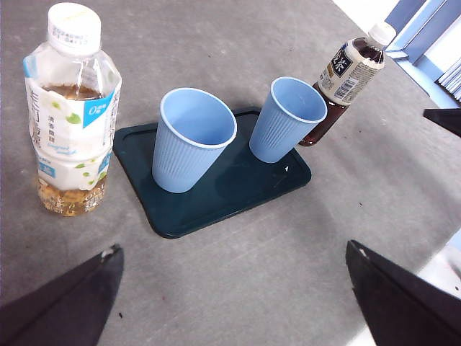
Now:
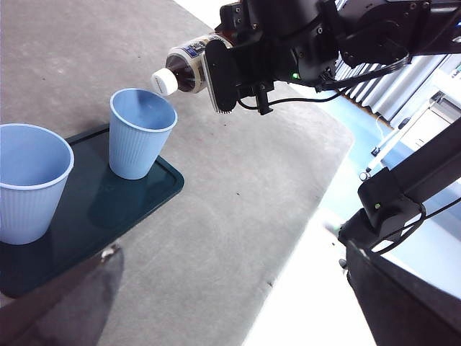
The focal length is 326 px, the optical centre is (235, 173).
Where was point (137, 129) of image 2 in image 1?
[290, 116]
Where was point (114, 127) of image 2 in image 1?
[267, 110]
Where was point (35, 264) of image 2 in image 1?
[179, 212]
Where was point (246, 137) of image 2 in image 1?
[380, 149]
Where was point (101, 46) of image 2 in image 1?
[260, 35]
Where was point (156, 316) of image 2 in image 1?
[265, 293]
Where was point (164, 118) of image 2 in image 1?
[313, 111]
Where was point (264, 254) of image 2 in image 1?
hidden
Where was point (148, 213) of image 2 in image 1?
[273, 196]
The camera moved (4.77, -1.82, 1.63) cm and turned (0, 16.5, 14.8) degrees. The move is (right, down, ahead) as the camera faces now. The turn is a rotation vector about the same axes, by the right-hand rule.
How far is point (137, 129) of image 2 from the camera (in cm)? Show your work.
Same point in image 1: (290, 116)
Lens distortion: small
Without the rotation = (290, 116) rotated by (0, -16.5, -14.8) degrees = (180, 116)
Parallax in x = 180 − 137 = 43 px
Pixels from centre = 180 − 235 = -55 px
Depth = (focal length × move right − pixels from centre × move ahead) ÷ parallax = (326 × 4.77 − (-55) × 1.63) ÷ 43 = (1555.02 − (-89.65)) ÷ 43 = 1644.67 ÷ 43 = 38.2 cm
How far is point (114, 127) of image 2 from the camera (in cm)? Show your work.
Same point in image 1: (267, 110)
Lens distortion: small
Without the rotation = (267, 110) rotated by (0, -16.5, -14.8) degrees = (156, 115)
Parallax in x = 156 − 114 = 42 px
Pixels from centre = 156 − 235 = -79 px
Depth = (focal length × move right − pixels from centre × move ahead) ÷ parallax = (326 × 4.77 − (-79) × 1.63) ÷ 42 = (1555.02 − (-128.77)) ÷ 42 = 1683.79 ÷ 42 = 40.1 cm
